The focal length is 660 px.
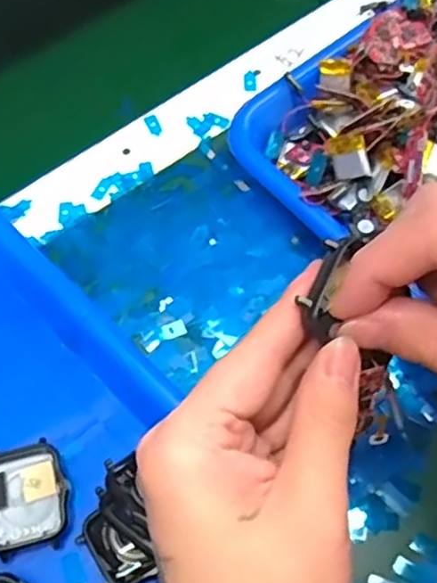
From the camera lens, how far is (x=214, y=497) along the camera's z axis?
0.189 metres

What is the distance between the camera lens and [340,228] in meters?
0.331

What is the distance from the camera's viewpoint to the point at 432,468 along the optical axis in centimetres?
30.3

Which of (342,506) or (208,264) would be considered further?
(208,264)

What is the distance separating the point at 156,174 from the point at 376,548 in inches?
9.10

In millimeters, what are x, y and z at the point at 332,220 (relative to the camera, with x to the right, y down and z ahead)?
(58, -36, 335)

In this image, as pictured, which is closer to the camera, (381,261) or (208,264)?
(381,261)

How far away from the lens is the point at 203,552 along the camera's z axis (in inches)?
7.35

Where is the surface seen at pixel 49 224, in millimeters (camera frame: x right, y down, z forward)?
(-95, -38, 373)

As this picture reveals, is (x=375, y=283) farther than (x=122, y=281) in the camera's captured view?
No

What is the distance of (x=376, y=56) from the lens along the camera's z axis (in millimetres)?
349

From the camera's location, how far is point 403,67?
1.134ft

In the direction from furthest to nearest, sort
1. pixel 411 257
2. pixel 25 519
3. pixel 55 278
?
1. pixel 55 278
2. pixel 25 519
3. pixel 411 257

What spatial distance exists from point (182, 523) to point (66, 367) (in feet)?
0.521

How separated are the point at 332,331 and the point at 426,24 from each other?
0.225 m

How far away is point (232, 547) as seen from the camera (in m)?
0.185

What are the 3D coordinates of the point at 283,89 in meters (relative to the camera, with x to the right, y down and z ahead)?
(0.037, -0.114, 0.379)

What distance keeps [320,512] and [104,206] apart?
9.32 inches

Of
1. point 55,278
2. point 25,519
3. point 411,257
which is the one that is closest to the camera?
point 411,257

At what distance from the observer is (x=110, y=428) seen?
0.314m

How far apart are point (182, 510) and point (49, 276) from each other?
170mm

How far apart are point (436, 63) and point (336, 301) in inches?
7.27

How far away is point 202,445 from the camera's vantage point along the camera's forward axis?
194 mm
